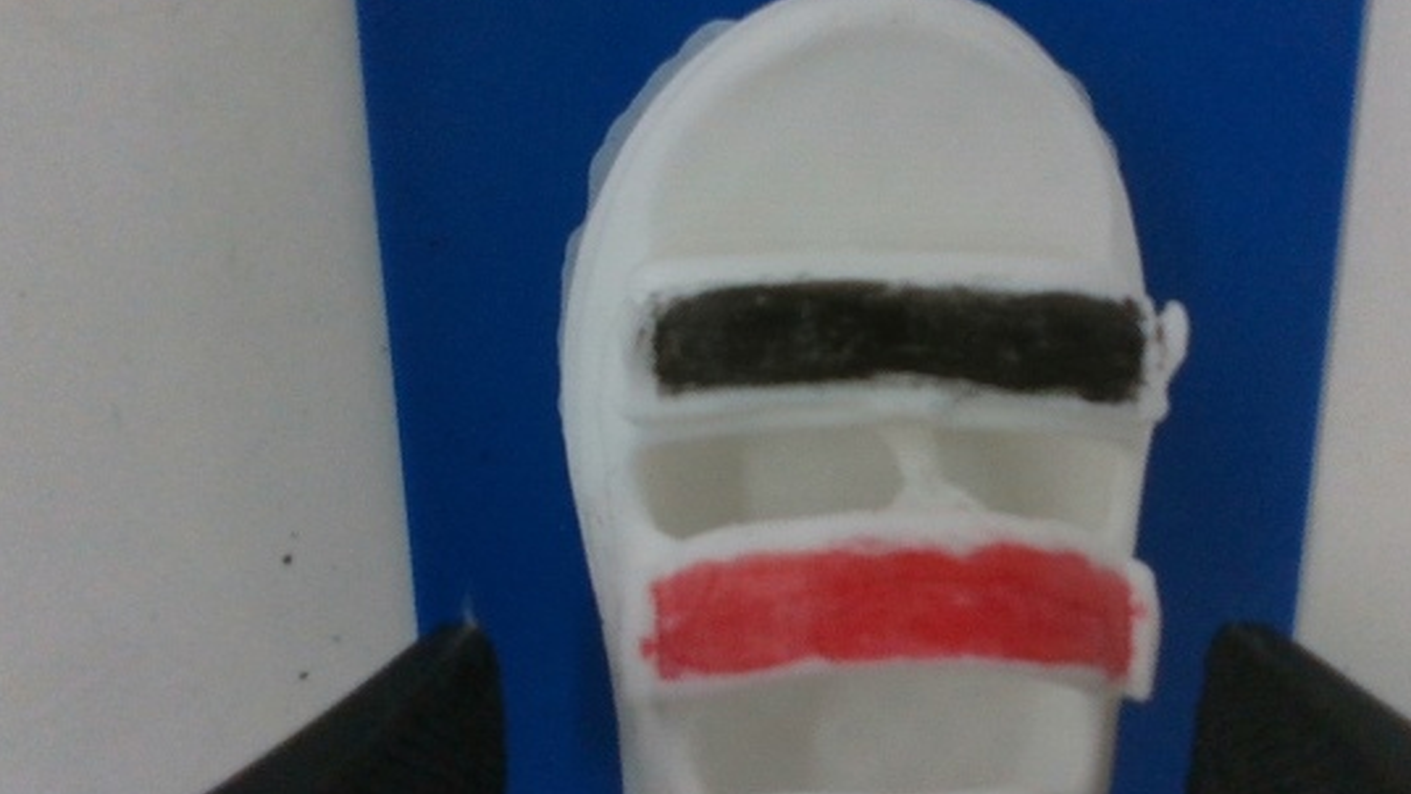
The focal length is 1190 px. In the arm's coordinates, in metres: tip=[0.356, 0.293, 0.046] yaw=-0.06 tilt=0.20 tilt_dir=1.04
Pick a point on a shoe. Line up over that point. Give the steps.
Shoe: pixel (868, 487)
Where the gripper would land: (857, 706)
Gap right in the picture ≈ -0.001 m
Gap up in the picture ≈ 0.025 m
Picture right, in the arm's axes = (cos(yaw), sin(yaw)) = (cos(-0.06), sin(-0.06)) = (0.998, -0.060)
Picture up, in the arm's axes = (-sin(yaw), cos(yaw)) = (0.060, 0.998)
Move = gap right × picture right + gap up × picture up = -0.001 × (0.998, -0.060) + 0.025 × (0.060, 0.998) = (0.001, 0.025) m
Goal = tip + move = (0.356, 0.293) + (0.001, 0.025) = (0.357, 0.318) m
Length of the move = √(0.001² + 0.025²) = 0.025 m
Lined up to begin with (within 0.02 m)? 0.025 ≥ 0.02, so no
